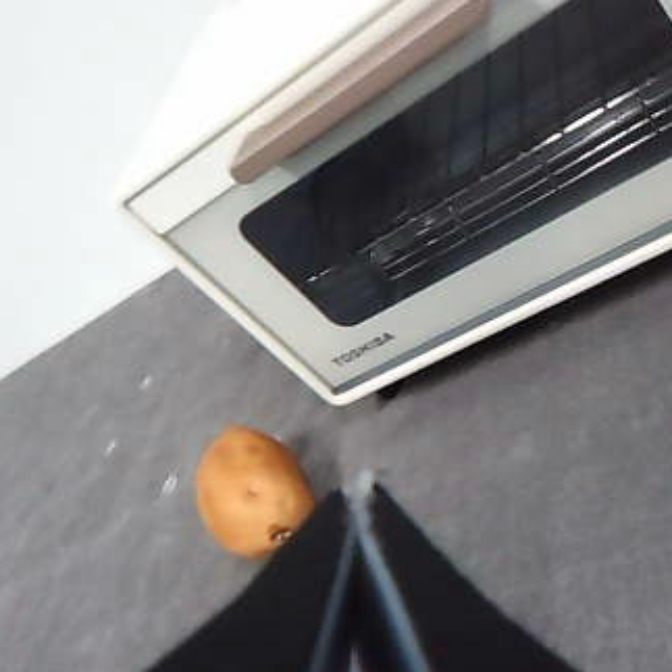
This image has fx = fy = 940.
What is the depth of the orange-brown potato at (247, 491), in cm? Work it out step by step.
Real size: about 6.2 cm
Endpoints: (210, 529), (289, 449)
Size in pixels = sqrt((289 - 210)^2 + (529 - 449)^2) = 112 px
Distance = focal length * real size / size in pixels = 940 * 6.2 / 112 = 52.0 cm
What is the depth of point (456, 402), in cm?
51.8
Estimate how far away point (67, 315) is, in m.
1.046
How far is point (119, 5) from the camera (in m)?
0.819
